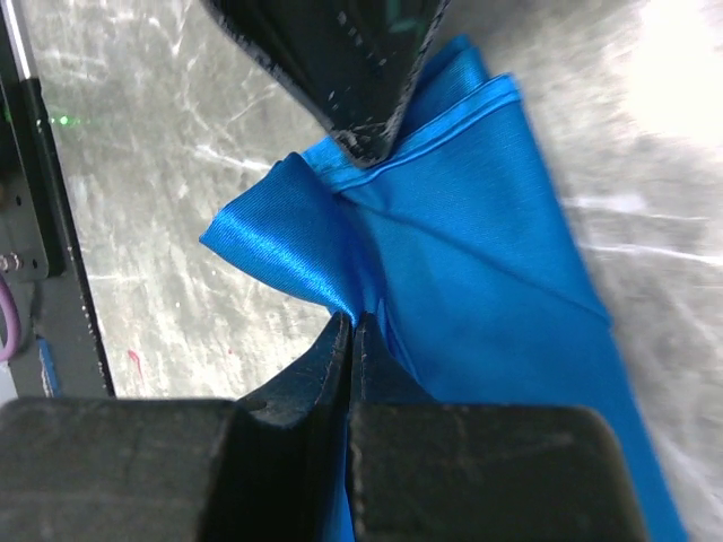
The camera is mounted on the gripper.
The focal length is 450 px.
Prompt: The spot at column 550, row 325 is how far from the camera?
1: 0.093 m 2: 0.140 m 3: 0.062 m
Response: 2: 0.140 m

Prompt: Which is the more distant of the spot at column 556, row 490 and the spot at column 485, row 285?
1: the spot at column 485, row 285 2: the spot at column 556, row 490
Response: 1: the spot at column 485, row 285

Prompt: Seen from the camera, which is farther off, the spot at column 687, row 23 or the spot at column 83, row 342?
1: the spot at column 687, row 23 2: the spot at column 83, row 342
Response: 2: the spot at column 83, row 342

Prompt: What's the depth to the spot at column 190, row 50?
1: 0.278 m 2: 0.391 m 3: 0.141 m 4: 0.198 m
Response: 4: 0.198 m

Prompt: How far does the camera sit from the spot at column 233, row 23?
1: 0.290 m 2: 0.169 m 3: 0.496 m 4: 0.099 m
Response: 4: 0.099 m

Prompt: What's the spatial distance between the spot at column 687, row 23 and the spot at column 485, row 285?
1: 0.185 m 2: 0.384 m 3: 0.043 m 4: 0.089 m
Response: 4: 0.089 m

